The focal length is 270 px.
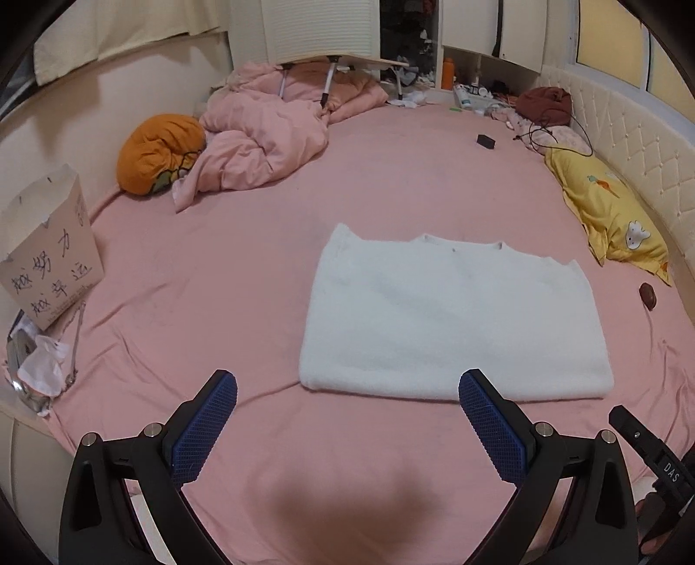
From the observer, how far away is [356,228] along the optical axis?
0.487 meters

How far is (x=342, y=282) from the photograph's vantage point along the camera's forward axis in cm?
36.7

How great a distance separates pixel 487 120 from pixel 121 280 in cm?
159.9

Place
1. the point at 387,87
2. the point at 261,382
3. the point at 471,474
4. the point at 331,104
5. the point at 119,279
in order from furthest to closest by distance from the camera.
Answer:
1. the point at 387,87
2. the point at 331,104
3. the point at 119,279
4. the point at 261,382
5. the point at 471,474

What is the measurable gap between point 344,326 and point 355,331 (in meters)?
0.016

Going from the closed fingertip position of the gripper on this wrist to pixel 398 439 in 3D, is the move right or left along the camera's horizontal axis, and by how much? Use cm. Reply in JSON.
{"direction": "right", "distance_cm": 5.7}

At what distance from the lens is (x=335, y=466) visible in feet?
0.805

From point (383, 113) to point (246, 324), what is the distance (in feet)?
3.606

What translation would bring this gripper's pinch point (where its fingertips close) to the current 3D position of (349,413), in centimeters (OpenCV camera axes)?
(0.3, 9.9, 15.3)

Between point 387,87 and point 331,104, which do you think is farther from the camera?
point 387,87

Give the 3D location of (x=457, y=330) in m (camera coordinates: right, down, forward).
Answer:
(0.145, 0.045, 0.327)

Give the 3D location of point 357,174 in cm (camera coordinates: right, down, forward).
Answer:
(2.6, -29.8, 61.5)

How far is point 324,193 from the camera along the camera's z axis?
0.567m

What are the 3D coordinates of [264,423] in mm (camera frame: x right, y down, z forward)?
(-97, 150, 278)

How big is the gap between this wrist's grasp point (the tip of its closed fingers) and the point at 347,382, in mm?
181

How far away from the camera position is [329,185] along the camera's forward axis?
23.15 inches

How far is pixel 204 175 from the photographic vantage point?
545 millimetres

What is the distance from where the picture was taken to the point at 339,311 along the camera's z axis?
0.341m

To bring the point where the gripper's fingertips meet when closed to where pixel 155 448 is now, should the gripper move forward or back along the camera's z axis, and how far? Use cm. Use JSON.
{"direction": "back", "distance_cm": 7.7}

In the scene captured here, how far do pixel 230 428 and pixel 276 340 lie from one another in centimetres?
13.4

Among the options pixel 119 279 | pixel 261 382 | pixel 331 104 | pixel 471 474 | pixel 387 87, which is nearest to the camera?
pixel 471 474

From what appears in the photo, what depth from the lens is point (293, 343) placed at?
0.345m

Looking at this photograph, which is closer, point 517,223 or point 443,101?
point 517,223

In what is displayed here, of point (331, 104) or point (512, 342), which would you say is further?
point (331, 104)

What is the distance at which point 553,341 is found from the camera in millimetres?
310

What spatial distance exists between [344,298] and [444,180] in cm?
45.5

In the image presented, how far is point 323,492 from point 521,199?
0.741 metres
